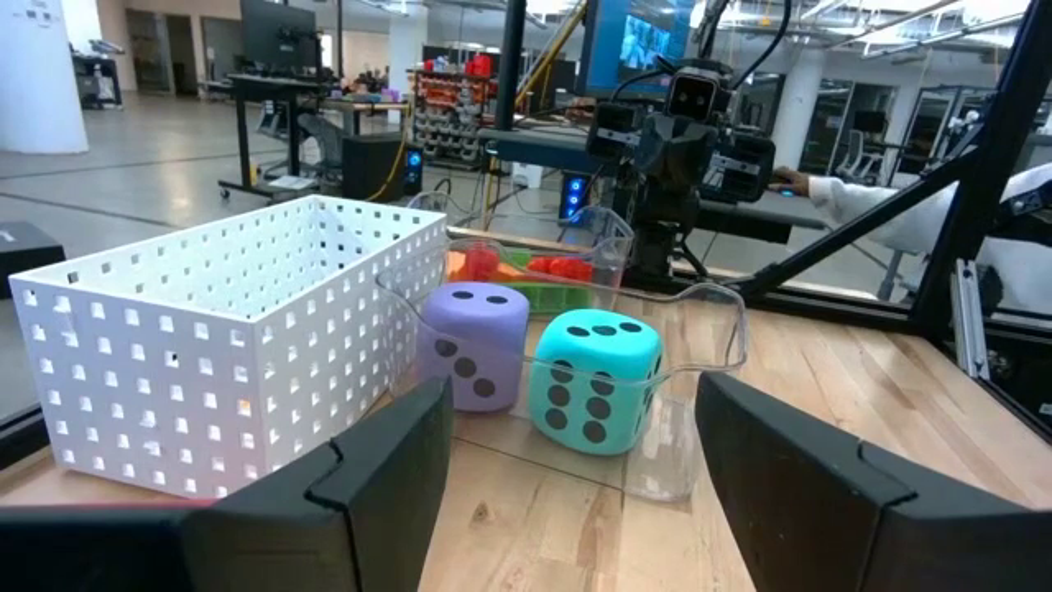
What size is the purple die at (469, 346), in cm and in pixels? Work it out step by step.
True size ≈ 10.1 cm
Opposite edges: (461, 408), (479, 283)
Apparent size = √((479 - 461)² + (408 - 283)²) = 126 px
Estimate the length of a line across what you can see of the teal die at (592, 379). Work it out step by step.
True size ≈ 10.7 cm
Opposite edges: (576, 448), (609, 311)
Apparent size = √((609 - 576)² + (448 - 311)²) = 141 px
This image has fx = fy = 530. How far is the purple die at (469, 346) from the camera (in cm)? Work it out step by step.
Depth = focal length · true size / apparent size = 530 · 10.1 / 126 = 42.5 cm
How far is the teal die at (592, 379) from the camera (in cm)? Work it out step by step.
Depth = focal length · true size / apparent size = 530 · 10.7 / 141 = 40.2 cm
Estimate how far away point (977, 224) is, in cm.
62.8
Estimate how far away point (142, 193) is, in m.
4.205
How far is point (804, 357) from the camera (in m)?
0.583
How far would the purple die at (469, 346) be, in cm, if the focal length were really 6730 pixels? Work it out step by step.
Depth = focal length · true size / apparent size = 6730 · 10.1 / 126 = 539.5 cm
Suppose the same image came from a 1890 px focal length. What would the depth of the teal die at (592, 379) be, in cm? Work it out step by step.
Depth = focal length · true size / apparent size = 1890 · 10.7 / 141 = 143.4 cm
